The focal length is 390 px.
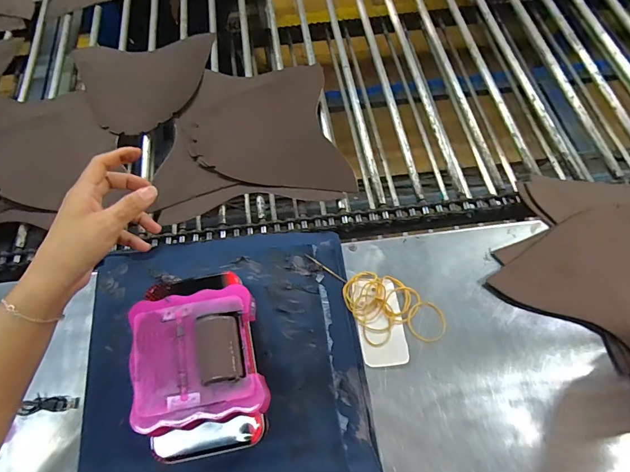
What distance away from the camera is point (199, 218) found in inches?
21.22

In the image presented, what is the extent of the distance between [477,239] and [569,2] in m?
0.575

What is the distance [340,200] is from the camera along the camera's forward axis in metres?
0.564

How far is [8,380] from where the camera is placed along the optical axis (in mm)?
295

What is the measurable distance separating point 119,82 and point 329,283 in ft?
1.680

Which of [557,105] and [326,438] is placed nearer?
[326,438]

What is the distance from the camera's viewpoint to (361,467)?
385mm

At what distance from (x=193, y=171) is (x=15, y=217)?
0.271m

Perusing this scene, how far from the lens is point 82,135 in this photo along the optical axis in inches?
22.78

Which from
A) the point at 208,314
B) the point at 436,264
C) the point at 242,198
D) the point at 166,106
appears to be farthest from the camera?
the point at 166,106

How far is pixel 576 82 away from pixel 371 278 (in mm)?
508

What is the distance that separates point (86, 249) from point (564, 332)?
1.679 ft

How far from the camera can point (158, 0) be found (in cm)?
75.5

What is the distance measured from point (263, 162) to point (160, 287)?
0.910 ft

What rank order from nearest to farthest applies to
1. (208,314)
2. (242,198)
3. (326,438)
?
(208,314), (326,438), (242,198)

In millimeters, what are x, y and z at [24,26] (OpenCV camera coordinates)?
(-577, -416, 721)

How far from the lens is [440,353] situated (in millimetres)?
458

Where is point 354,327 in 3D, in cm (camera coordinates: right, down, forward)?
(4.4, 10.8, 46.5)

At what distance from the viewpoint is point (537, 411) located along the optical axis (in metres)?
0.441

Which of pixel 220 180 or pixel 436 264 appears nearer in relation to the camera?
pixel 436 264

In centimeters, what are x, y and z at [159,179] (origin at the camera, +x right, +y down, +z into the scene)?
(-23.3, -8.5, 56.1)

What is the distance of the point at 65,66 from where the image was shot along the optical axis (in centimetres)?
67.8

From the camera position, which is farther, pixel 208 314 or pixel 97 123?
pixel 97 123
